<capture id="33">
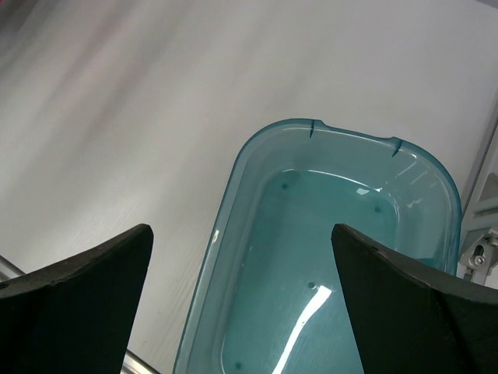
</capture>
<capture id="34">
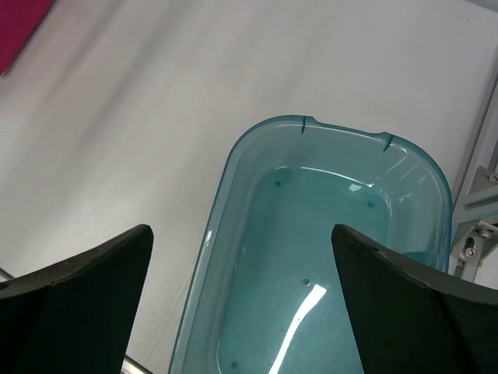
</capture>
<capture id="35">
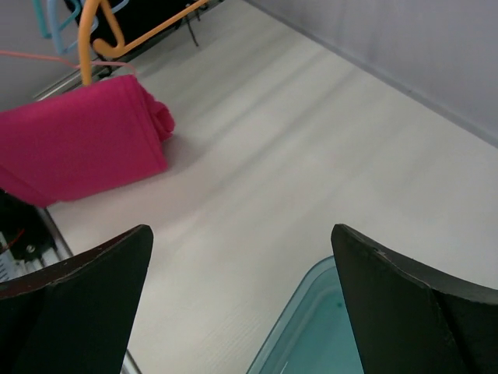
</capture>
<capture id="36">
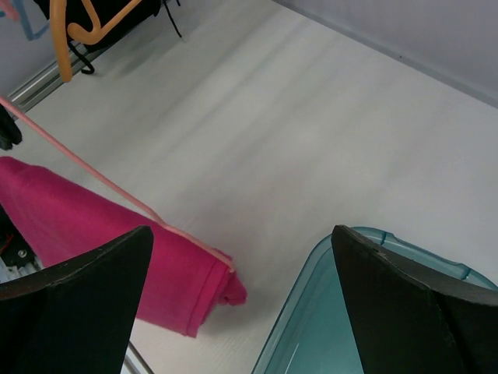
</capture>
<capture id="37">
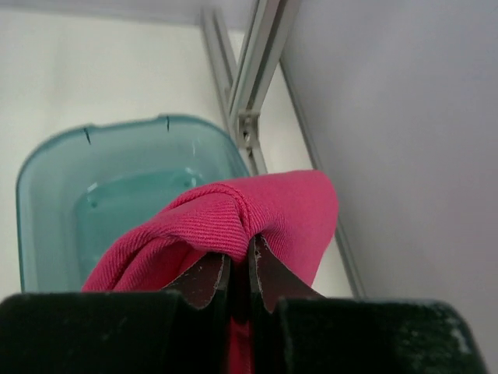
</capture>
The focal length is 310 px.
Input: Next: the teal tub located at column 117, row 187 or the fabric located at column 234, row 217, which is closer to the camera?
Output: fabric
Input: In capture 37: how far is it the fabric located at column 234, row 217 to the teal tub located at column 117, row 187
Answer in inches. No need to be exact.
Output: 14
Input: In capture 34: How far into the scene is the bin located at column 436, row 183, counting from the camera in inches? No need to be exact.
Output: 13
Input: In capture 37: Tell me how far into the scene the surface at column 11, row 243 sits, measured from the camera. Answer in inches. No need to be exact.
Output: 14
